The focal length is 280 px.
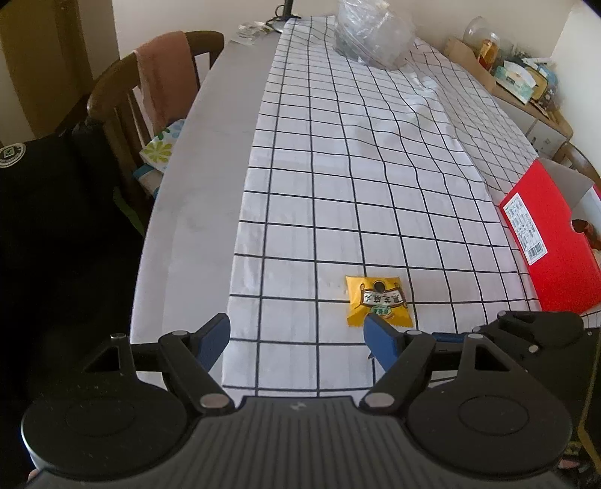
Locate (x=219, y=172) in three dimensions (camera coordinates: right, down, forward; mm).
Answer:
(-90, -90, 306)

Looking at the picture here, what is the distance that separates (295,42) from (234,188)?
53.6cm

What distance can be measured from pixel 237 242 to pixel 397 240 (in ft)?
0.543

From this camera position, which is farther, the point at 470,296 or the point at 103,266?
the point at 103,266

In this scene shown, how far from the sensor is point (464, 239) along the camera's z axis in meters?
0.306

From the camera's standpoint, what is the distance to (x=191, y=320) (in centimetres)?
21.8

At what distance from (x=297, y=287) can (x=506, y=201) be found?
0.344 meters

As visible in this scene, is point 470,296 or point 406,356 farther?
point 470,296

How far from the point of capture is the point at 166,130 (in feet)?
2.001

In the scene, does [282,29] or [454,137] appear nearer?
[454,137]

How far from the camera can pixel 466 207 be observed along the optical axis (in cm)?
33.6

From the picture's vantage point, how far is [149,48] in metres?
0.449

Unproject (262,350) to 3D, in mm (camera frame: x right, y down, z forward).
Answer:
(-29, 79, 215)

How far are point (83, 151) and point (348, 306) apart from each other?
21.08 inches

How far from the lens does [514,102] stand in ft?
2.189

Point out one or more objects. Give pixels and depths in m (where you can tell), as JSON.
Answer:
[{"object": "yellow packet", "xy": [377, 301], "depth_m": 0.223}, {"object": "dark garment", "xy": [45, 210]}, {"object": "crumpled clear plastic bag", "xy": [370, 34]}, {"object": "table", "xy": [210, 158], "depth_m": 0.317}, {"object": "red snack box", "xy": [552, 240]}, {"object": "cluttered sideboard", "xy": [518, 82]}]

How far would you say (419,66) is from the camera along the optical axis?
62.3 centimetres

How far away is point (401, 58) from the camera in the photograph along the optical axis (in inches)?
21.93
